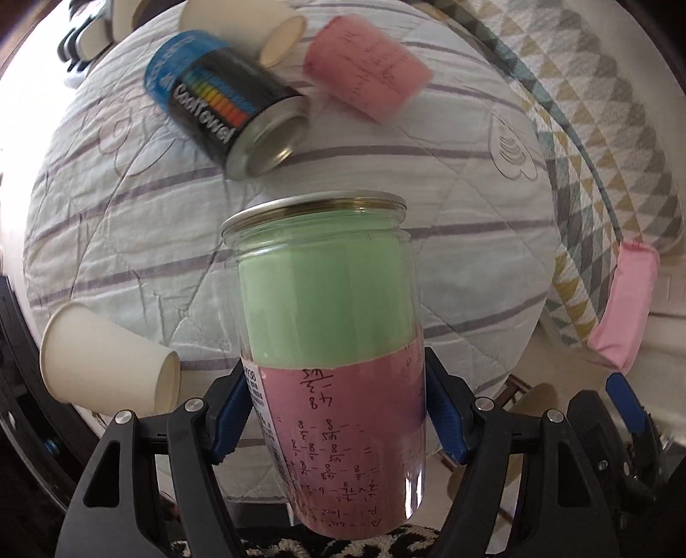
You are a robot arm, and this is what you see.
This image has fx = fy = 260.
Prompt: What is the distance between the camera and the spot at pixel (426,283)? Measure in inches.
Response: 6.8 inches

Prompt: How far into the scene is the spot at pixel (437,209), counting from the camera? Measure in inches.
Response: 6.8 inches

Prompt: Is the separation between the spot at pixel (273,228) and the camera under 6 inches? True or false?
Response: true

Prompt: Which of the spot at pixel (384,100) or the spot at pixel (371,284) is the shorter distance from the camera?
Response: the spot at pixel (371,284)

